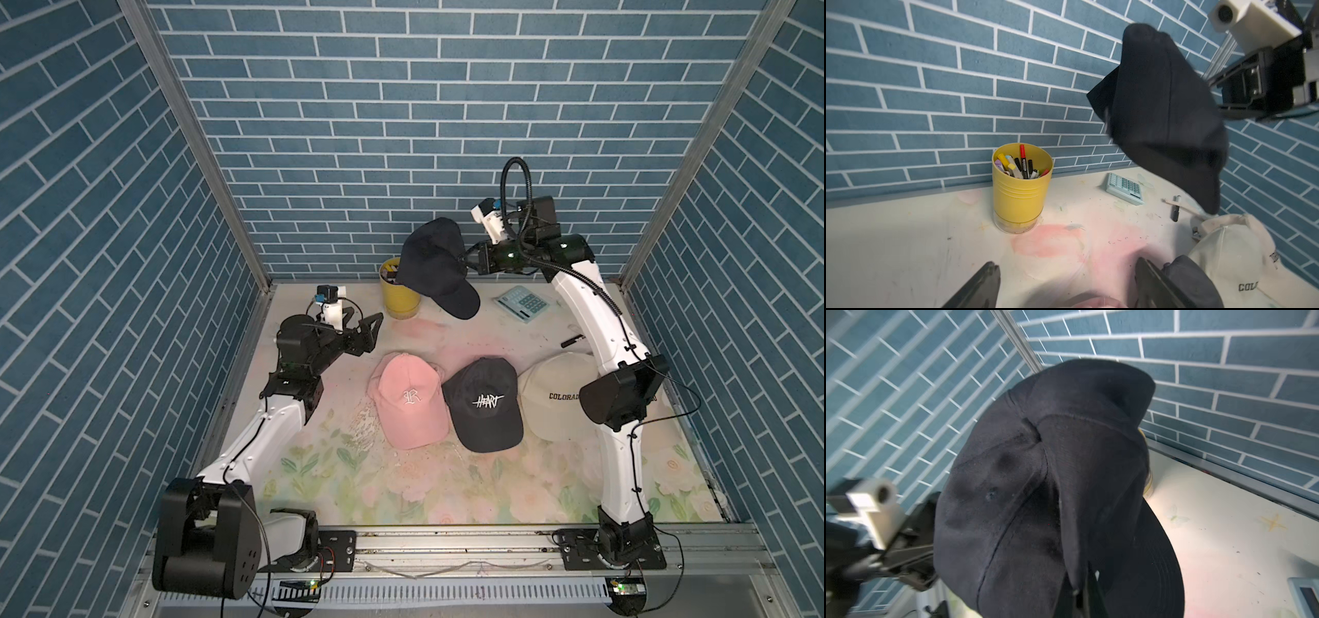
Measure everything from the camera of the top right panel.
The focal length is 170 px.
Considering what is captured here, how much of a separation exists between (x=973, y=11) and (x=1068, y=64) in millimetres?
203

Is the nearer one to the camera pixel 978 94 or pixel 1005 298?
pixel 1005 298

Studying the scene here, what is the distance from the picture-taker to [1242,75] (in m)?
0.177

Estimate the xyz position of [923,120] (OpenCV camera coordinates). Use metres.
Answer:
(-0.292, -0.084, 0.352)

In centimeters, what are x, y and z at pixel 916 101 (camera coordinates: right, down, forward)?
(-28.6, -11.5, 32.8)

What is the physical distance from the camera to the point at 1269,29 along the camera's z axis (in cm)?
17.0

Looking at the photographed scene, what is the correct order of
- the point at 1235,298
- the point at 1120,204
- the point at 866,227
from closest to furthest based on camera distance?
the point at 866,227 → the point at 1235,298 → the point at 1120,204

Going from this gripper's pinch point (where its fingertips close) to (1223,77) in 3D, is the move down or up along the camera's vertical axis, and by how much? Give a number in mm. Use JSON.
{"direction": "up", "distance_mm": 140}

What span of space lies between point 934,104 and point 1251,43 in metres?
0.487

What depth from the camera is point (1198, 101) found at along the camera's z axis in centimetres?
12.5

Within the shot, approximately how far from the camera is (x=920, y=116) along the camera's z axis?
344 millimetres

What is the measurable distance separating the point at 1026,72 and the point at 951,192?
32.4cm

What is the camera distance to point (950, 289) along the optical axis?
0.281 meters

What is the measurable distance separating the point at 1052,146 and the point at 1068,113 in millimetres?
106

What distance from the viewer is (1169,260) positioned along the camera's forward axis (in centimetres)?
43.4

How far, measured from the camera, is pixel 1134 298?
1.124 ft

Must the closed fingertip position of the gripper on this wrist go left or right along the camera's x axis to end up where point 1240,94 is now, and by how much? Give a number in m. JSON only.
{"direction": "right", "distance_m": 0.183}

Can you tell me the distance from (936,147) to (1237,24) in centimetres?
52.8

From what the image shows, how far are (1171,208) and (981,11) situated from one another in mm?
716

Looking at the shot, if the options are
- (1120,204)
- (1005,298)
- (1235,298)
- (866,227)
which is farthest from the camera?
(1120,204)

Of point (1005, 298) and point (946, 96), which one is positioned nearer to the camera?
point (1005, 298)

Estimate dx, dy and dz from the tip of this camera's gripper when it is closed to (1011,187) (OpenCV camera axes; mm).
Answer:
(-98, -13, 209)

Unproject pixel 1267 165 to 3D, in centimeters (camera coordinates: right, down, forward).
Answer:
(67.3, 0.0, 57.7)

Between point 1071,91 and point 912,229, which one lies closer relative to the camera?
point 912,229

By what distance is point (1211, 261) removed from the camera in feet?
1.241

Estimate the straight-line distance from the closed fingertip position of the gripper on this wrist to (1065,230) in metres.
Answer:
0.337

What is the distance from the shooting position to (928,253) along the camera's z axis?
0.312m
